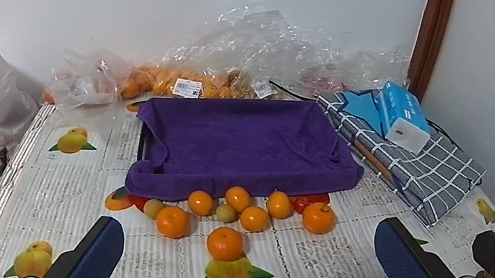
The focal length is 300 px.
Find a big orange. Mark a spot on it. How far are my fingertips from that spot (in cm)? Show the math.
Where the fingertips would meet: pixel (247, 212), depth ≈ 13.1 cm
Big orange: pixel (223, 243), depth ≈ 32.3 cm
Forward = object depth − fingertip depth = 32.3 − 13.1 = 19.2 cm
Right of the fingertips ≈ -2.7 cm
Down from the fingertips ≈ 8.8 cm
Distance = √(forward² + right² + down²) = √(19.2² + (-2.7)² + 8.8²) = 21.3 cm
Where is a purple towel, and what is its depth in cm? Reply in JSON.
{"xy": [212, 145], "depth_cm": 49.8}
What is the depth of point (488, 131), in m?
0.570
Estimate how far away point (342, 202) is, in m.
0.432
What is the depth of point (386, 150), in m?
0.475
